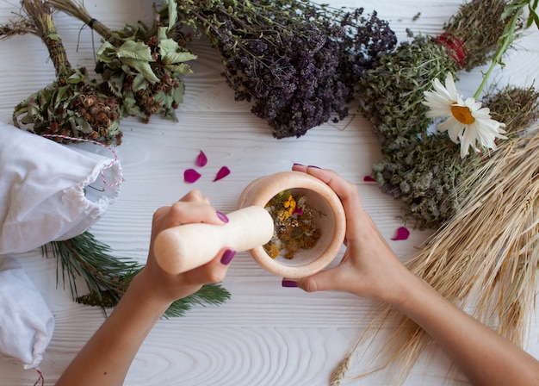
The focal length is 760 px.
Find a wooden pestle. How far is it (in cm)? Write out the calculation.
Position in the image: (212, 239)
Edges: (155, 256), (272, 221)
Size in the image = √((272 − 155)² + (256 − 221)²) = 122 px
Real size ≈ 10.6 cm
Distance = focal length × real size / size in the image = 760 × 10.6 / 122 = 66.0 cm
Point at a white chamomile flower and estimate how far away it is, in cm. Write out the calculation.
Position in the image: (462, 117)
Edges: (431, 90), (495, 146)
Size in the image = √((495 − 431)² + (146 − 90)²) = 85 px
Real size ≈ 9.6 cm
Distance = focal length × real size / size in the image = 760 × 9.6 / 85 = 85.8 cm
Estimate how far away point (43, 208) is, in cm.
85.4
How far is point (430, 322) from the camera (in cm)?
89.4
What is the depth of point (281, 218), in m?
0.836
